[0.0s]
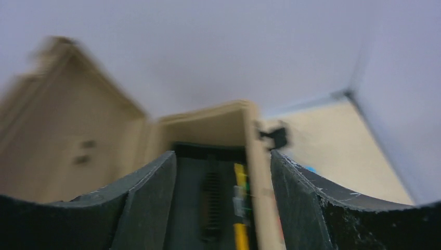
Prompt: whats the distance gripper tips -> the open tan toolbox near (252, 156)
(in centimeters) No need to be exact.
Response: Approximately 28 centimeters.

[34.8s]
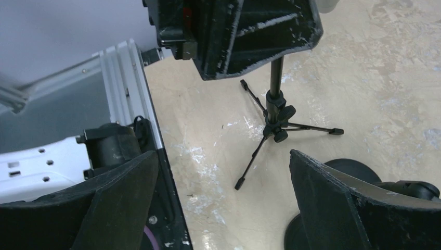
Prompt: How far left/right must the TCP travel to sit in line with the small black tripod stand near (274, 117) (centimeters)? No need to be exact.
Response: 6 centimeters to the right.

